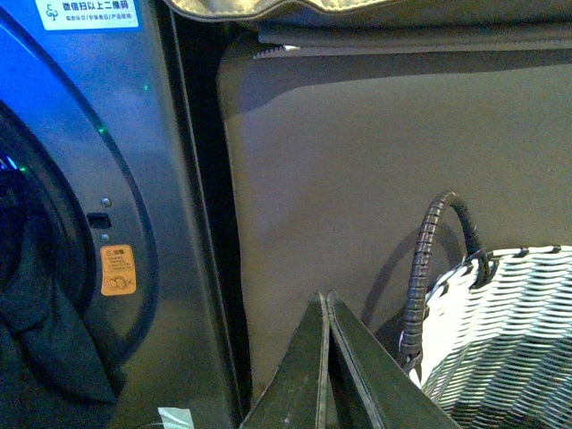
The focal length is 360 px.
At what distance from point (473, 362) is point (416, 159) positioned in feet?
0.922

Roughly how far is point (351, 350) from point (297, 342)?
0.038 ft

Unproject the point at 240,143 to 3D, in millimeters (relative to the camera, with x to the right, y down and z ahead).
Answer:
(-38, -63, 297)

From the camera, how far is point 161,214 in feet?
1.044

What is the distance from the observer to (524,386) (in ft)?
1.462

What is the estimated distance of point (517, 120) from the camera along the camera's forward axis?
279mm

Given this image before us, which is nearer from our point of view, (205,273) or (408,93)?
(408,93)

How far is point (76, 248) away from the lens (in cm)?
34.5

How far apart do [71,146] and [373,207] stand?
260 mm

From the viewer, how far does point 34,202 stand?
1.063 ft

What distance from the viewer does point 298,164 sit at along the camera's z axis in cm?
30.3

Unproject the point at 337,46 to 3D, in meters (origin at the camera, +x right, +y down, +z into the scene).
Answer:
(0.037, -0.127, 0.259)

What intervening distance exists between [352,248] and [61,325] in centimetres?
32.7

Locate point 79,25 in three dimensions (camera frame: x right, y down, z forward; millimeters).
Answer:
(-137, -129, 234)

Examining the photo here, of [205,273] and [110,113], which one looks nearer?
[110,113]

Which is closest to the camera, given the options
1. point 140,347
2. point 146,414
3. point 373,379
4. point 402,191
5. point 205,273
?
point 373,379

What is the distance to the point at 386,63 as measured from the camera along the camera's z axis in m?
0.263

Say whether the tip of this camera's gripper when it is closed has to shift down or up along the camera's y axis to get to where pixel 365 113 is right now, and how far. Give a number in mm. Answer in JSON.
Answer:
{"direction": "up", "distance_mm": 105}

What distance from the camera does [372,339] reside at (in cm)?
7.8

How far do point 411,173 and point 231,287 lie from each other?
0.737ft

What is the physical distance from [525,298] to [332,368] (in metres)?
0.370

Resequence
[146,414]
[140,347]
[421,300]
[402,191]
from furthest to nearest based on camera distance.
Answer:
1. [146,414]
2. [140,347]
3. [402,191]
4. [421,300]

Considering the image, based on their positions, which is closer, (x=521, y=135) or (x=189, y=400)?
(x=521, y=135)

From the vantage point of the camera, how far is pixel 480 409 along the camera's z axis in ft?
1.579

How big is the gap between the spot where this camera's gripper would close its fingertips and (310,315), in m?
0.014

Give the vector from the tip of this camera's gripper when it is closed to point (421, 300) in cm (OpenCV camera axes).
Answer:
(7.5, 2.8, 11.7)

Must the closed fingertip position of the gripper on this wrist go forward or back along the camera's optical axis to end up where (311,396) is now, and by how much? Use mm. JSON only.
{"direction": "back", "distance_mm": 38}
